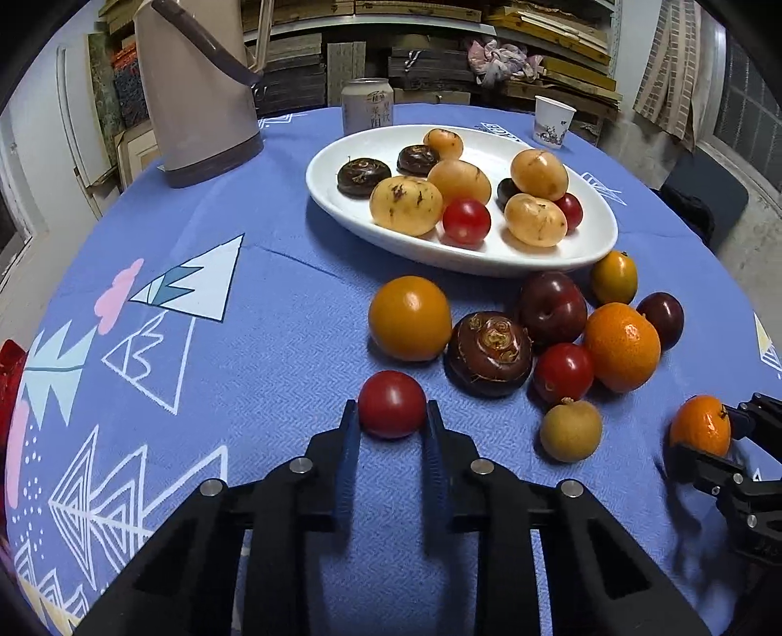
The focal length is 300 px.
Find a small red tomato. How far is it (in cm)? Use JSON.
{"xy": [392, 410], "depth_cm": 11.0}
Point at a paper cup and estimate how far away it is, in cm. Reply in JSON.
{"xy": [553, 121], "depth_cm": 34.5}
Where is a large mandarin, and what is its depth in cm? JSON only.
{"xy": [622, 346], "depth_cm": 10.7}
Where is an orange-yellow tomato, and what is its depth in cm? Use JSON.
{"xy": [409, 318], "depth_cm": 12.5}
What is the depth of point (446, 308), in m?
0.13
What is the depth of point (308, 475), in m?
0.07
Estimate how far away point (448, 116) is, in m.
0.44
